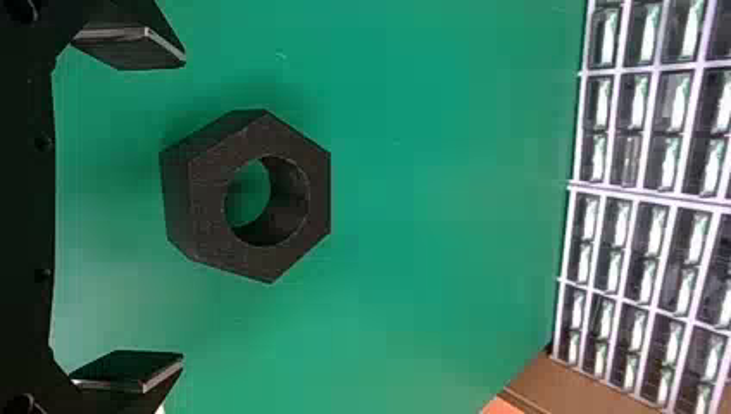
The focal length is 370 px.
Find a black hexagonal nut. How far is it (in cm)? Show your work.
Pixel: (257, 249)
Endpoints: (164, 196), (330, 196)
Size in the image = 330 − 164 = 166 px
Physical size ≈ 9.2 cm
Depth = focal length × physical size ÷ size in the image = 370 × 9.2 ÷ 166 = 20.5 cm
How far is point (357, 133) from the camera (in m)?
0.301
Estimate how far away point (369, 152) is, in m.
0.312
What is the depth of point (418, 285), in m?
0.384
